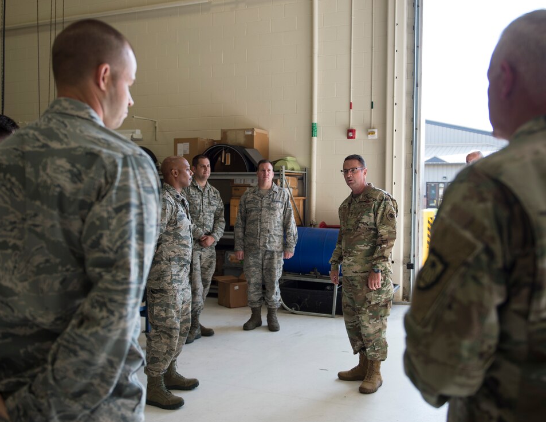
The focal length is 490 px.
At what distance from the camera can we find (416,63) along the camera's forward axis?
20.3 ft

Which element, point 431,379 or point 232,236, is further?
point 232,236

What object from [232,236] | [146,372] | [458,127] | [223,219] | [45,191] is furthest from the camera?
[458,127]

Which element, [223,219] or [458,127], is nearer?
[223,219]

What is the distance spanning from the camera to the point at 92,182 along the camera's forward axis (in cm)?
109

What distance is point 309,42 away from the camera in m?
6.66

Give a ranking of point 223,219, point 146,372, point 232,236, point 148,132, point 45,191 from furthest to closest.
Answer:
point 148,132 > point 232,236 > point 223,219 > point 146,372 > point 45,191

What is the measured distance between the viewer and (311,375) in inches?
150

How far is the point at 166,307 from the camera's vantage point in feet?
10.5

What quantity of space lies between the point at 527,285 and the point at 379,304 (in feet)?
8.73

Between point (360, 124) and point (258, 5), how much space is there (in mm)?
2272

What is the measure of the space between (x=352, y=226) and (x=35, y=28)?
7417 millimetres

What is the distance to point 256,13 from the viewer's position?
22.8ft

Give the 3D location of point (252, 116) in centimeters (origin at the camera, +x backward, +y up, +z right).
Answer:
(-702, 135, -29)

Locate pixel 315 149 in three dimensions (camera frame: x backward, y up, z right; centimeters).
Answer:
(-663, 82, 57)

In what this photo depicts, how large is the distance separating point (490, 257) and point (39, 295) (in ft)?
3.10

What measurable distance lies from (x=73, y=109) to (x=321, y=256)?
4.72 metres

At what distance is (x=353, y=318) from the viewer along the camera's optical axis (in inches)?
144

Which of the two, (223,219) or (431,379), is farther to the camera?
(223,219)

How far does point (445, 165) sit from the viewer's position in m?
13.9

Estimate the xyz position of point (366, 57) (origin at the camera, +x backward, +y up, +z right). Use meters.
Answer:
(-6.36, 1.98, 1.21)

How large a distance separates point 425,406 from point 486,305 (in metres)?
2.66

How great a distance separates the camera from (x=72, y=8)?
8.17 meters
